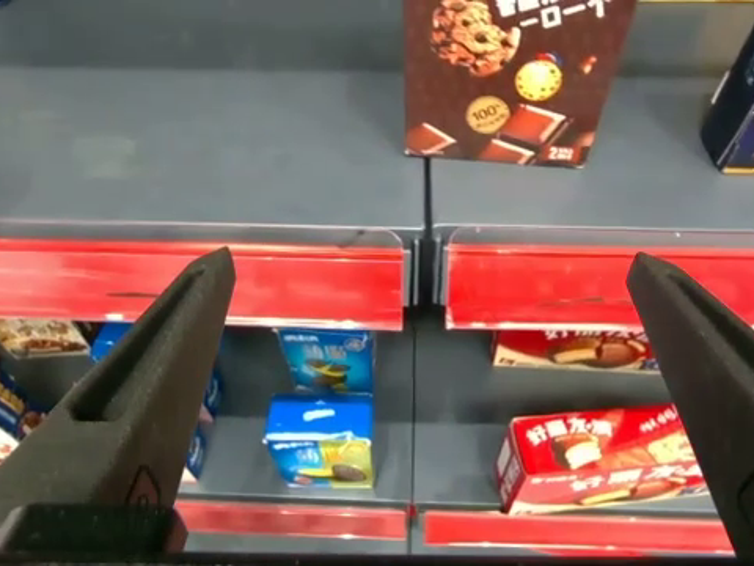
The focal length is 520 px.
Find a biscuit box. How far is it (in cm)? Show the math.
Location: (511, 79)
Edge pixels: (404, 84), (611, 84)
Apparent size = 611 - 404 = 207 px
Physical size ≈ 9.2 cm
Depth = focal length · physical size / apparent size = 520 · 9.2 / 207 = 23.1 cm
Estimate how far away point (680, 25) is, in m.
0.341
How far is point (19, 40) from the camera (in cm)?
33.9
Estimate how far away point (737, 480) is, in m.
0.084
